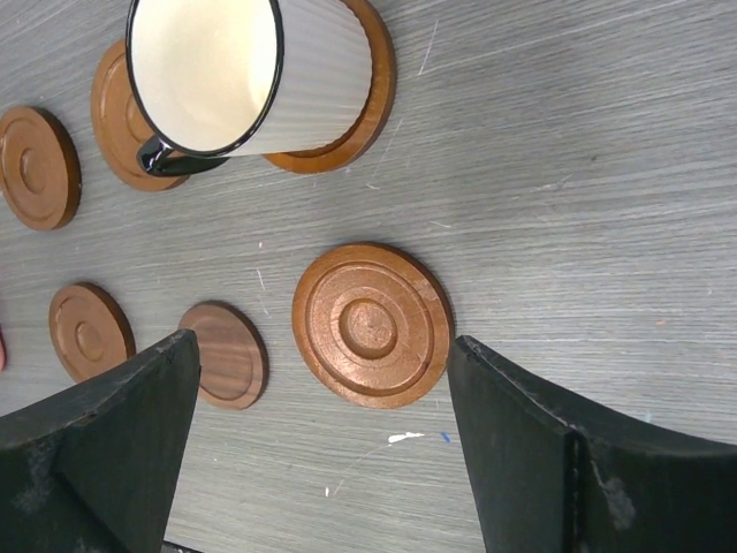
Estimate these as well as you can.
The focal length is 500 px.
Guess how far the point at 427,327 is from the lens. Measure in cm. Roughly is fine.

30 centimetres.

